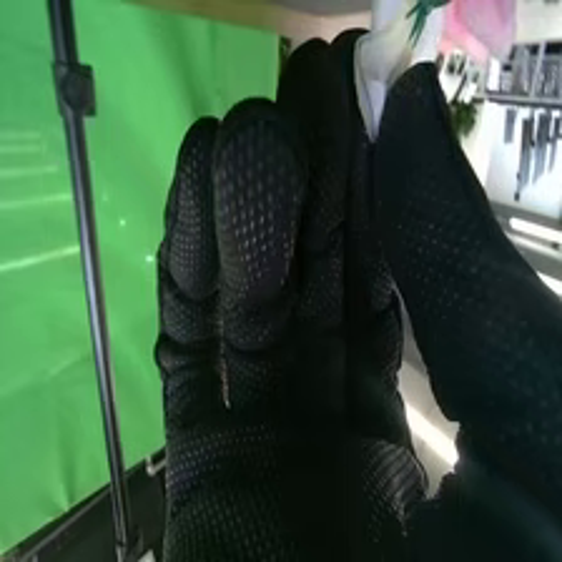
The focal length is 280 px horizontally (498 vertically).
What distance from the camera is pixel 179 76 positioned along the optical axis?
1137mm

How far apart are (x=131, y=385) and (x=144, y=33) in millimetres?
836

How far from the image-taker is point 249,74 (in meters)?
1.320

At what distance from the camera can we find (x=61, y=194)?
0.963 meters

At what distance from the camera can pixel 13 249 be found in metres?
0.901

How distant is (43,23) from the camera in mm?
866

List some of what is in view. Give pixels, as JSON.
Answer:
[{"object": "green leaf", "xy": [422, 13]}]

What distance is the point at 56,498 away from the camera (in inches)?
45.50

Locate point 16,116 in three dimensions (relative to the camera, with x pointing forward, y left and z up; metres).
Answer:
(0.853, 0.810, 0.277)

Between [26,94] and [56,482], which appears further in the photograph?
[56,482]

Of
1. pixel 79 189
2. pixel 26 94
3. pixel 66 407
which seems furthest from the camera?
pixel 66 407

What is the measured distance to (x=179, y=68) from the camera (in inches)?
44.52

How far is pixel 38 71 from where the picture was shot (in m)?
0.872

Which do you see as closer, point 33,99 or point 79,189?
point 79,189

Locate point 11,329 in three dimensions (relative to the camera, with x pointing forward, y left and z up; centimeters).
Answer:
(93.7, 90.8, -9.5)

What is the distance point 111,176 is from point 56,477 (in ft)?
2.390

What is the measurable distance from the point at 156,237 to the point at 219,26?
57.6cm

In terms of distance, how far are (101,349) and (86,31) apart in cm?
87.1
